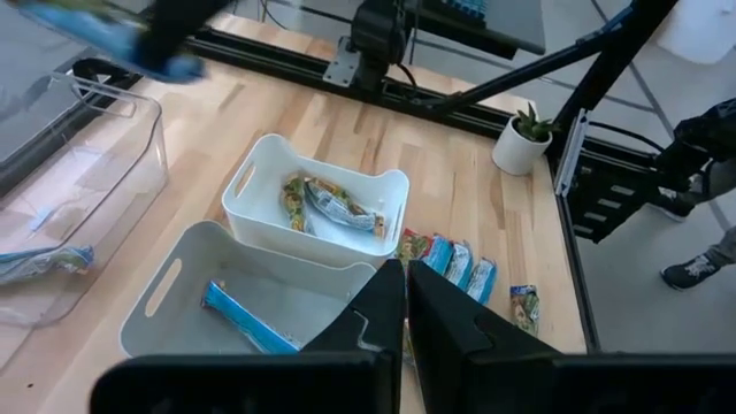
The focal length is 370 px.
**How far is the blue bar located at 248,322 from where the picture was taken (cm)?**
Roughly 35.6 cm

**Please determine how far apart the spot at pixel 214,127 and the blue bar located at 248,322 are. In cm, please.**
Roughly 34.1 cm

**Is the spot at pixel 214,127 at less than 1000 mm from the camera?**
Yes

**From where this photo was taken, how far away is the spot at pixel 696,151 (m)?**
Roughly 0.641 m

